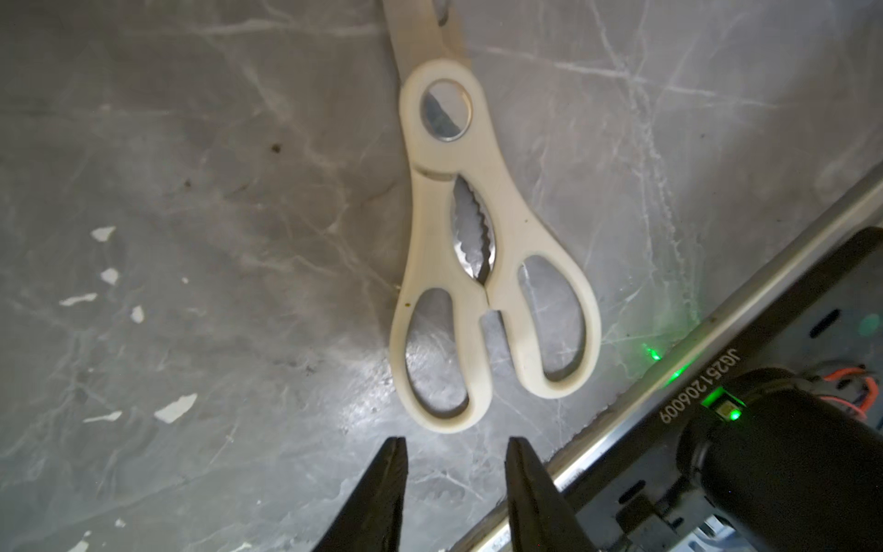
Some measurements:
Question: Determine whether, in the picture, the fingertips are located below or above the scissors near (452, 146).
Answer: below

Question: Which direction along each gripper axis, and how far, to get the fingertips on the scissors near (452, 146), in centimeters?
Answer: right by 0, up by 8 and forward by 4

